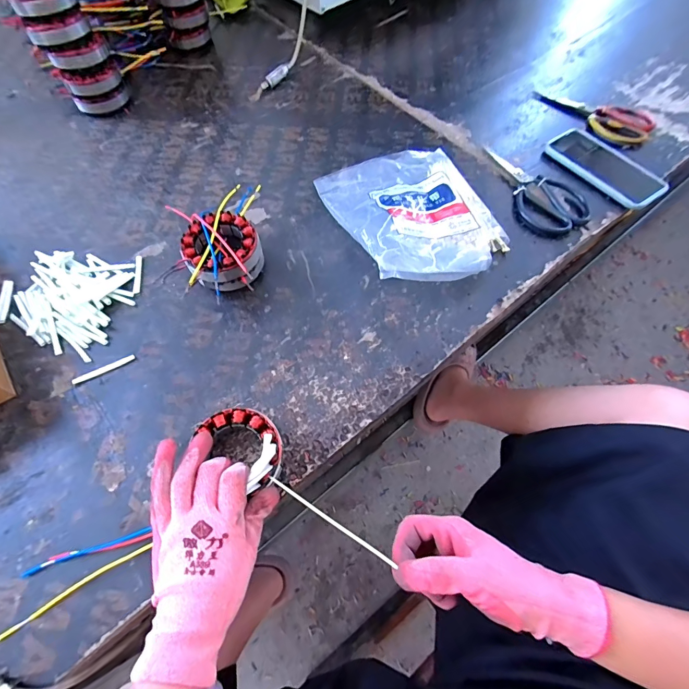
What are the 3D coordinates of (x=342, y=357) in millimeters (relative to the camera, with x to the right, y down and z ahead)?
(-3, 14, 421)

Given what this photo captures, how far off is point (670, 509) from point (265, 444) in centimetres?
39.3

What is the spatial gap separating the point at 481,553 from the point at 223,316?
0.354 m

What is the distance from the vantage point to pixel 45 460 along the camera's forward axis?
0.359 metres

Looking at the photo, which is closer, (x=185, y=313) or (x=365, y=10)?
(x=185, y=313)

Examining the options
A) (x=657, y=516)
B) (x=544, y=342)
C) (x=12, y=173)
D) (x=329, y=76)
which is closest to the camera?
(x=657, y=516)

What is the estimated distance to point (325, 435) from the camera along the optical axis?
14.90 inches

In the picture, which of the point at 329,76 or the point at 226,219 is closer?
the point at 226,219

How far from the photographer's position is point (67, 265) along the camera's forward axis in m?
0.458

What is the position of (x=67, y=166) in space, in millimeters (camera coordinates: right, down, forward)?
(-431, -276, 564)

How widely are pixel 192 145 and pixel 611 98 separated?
73.6 centimetres

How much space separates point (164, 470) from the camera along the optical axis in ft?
0.977

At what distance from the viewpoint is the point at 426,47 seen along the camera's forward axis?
0.739 meters

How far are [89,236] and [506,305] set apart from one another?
0.556 metres

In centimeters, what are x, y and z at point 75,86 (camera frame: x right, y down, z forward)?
(-42.9, -41.1, 57.9)

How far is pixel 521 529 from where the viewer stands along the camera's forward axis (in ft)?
1.475

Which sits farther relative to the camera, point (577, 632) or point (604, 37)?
point (604, 37)

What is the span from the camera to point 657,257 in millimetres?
1166

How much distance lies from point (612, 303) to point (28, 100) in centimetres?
144.9

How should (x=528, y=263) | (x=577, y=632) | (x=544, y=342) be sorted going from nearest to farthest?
1. (x=577, y=632)
2. (x=528, y=263)
3. (x=544, y=342)

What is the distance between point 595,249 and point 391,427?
743 mm

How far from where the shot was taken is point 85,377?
399 mm

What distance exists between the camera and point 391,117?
2.054 ft
